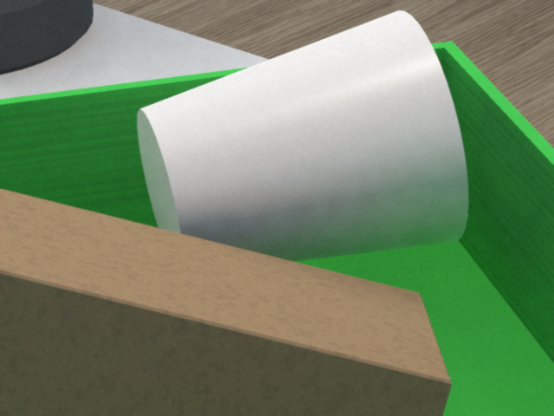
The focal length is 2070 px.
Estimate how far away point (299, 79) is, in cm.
68.6
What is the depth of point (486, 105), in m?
0.739
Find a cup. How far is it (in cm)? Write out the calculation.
Position in the image: (315, 150)
Edges: (278, 57), (328, 257)
Apparent size = √((328 - 278)² + (257 - 57)²) = 206 px
Actual size ≈ 7.0 cm
Depth = focal length · actual size / apparent size = 2070 · 7.0 / 206 = 70.3 cm
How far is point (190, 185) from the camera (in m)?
0.673
